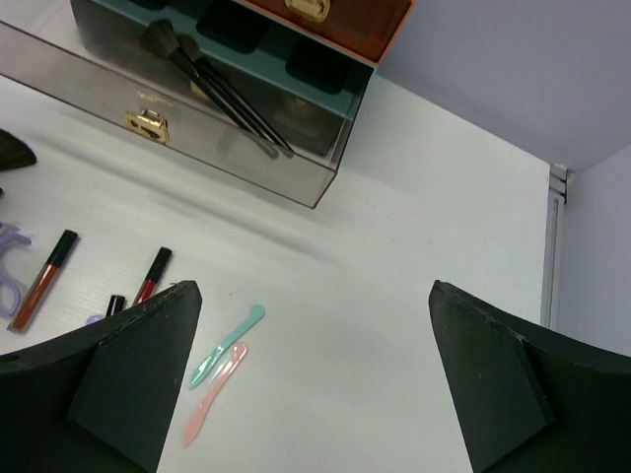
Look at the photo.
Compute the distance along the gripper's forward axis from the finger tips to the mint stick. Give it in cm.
10.9 cm
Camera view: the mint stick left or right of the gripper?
left
